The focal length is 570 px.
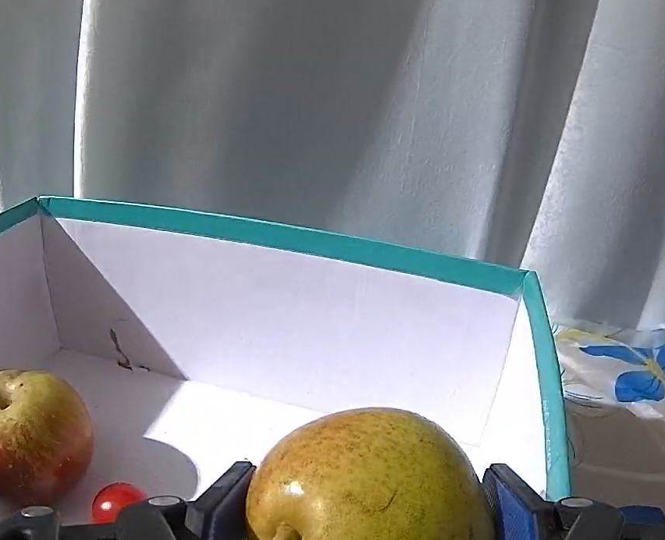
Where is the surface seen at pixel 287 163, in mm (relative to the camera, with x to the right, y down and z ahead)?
(-32, -77, 415)

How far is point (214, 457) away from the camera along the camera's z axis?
28.5cm

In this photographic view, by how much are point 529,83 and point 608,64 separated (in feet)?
0.194

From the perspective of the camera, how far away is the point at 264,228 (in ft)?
0.940

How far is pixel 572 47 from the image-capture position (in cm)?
36.2

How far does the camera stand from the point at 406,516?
98mm

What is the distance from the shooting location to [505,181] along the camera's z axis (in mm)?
407

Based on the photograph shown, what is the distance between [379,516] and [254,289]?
0.696 ft

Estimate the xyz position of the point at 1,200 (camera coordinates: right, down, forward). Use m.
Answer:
(-0.259, -0.060, 0.403)

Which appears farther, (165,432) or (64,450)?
(165,432)

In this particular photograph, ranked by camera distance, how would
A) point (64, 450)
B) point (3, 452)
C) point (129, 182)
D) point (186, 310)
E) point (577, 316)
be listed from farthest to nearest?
point (577, 316), point (129, 182), point (186, 310), point (64, 450), point (3, 452)

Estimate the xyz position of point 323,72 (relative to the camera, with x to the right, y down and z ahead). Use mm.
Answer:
(-7, -136, 383)

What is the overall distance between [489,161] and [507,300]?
16.8 centimetres

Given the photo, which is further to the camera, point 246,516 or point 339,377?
point 339,377

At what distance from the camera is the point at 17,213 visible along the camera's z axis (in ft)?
0.997

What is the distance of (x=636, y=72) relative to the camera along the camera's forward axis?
350 millimetres

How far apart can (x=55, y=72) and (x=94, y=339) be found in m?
0.194

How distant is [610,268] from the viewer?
16.49 inches

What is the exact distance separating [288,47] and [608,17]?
0.219 metres

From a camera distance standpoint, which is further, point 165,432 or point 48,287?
point 48,287

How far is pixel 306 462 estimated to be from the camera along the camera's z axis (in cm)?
10.8

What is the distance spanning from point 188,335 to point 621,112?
324 mm

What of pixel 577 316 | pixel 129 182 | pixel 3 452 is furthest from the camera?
pixel 577 316
